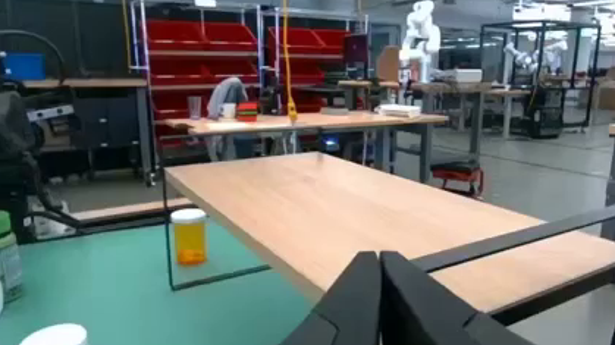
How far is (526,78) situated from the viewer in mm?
5765

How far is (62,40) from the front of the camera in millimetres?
3995

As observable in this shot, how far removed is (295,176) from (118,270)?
286mm

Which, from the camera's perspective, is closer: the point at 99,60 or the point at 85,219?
the point at 85,219

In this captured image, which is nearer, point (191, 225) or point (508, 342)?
point (508, 342)

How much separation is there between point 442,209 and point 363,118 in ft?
8.928

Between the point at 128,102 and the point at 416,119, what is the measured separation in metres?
2.282

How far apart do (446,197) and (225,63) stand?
4.258 m

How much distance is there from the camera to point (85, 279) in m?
0.578

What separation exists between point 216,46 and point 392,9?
2.276 m

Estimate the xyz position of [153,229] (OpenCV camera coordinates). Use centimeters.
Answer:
(-24.0, 9.0, 74.8)

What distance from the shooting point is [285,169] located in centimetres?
51.2

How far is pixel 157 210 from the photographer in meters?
0.806

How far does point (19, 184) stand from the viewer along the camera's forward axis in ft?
2.146

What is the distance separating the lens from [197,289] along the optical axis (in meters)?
0.558

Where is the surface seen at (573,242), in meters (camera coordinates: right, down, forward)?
(0.169, 0.045, 0.292)

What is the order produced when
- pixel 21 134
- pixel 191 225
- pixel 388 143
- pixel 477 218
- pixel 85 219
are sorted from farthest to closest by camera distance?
pixel 388 143
pixel 85 219
pixel 191 225
pixel 21 134
pixel 477 218

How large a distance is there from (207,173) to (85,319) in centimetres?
19.5

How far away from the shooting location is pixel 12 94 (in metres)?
0.513

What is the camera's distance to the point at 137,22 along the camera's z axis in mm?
4159

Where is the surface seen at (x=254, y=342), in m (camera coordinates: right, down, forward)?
(-0.050, 0.162, 0.449)

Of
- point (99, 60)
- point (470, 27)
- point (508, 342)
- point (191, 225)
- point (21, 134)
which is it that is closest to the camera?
point (508, 342)

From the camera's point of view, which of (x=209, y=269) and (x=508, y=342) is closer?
(x=508, y=342)
